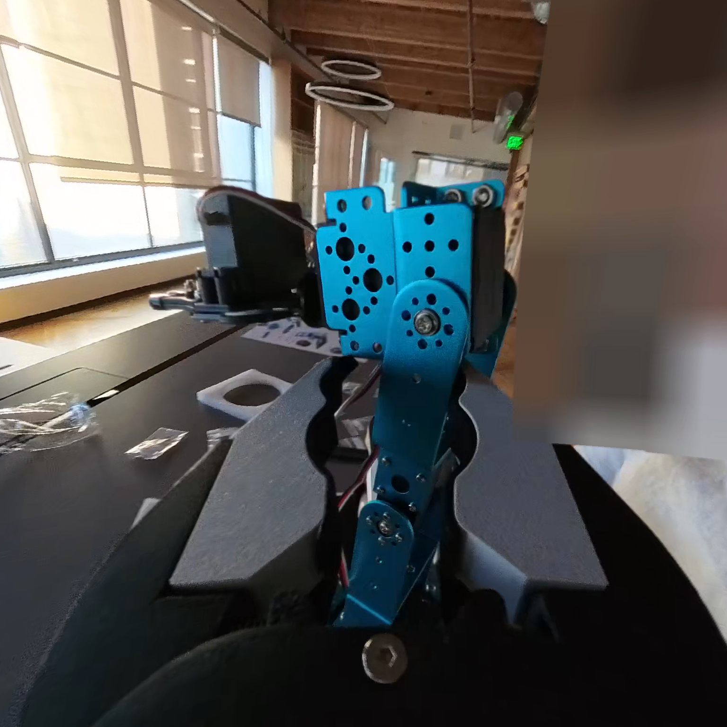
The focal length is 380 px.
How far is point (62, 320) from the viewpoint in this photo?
3574 millimetres

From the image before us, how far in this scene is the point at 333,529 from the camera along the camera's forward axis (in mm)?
73

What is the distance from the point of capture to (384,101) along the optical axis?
3.83 m

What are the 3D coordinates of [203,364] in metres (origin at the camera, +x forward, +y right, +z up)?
(0.731, -0.290, -0.007)

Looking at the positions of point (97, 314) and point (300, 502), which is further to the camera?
point (97, 314)

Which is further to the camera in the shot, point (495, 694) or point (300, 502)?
point (300, 502)

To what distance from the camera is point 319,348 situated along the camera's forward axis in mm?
849

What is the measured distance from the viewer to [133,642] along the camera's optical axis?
56mm

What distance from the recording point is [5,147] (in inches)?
132.95

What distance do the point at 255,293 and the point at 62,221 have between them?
4774mm

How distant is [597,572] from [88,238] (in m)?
5.06

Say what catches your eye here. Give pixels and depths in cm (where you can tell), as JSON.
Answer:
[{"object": "printed sheet", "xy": [297, 334]}, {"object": "black table", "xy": [42, 503], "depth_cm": 41.1}, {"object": "white foam square", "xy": [248, 393], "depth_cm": 64.9}]

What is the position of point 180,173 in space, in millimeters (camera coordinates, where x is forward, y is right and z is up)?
(5038, -2179, 2264)

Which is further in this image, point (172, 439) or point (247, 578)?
point (172, 439)

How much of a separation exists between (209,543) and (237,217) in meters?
0.10

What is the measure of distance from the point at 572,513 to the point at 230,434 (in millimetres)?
524

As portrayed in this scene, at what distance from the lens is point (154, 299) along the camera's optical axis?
0.16 metres

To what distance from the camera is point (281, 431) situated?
97 mm
